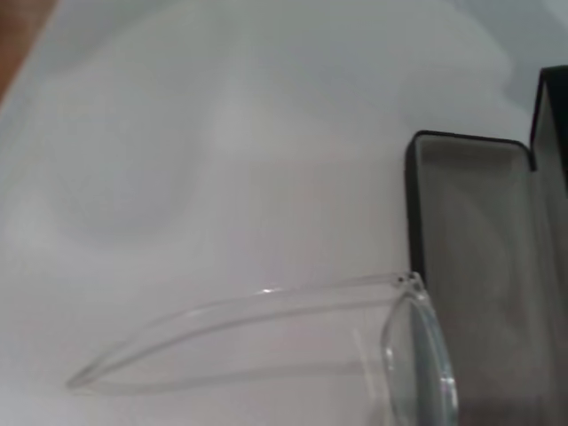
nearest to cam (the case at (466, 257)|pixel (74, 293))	Pixel (74, 293).
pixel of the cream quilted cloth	Cream quilted cloth not found.
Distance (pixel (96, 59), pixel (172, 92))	4.5 centimeters.
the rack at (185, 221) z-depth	Can't see any rack.
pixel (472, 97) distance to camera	33.4 centimeters.
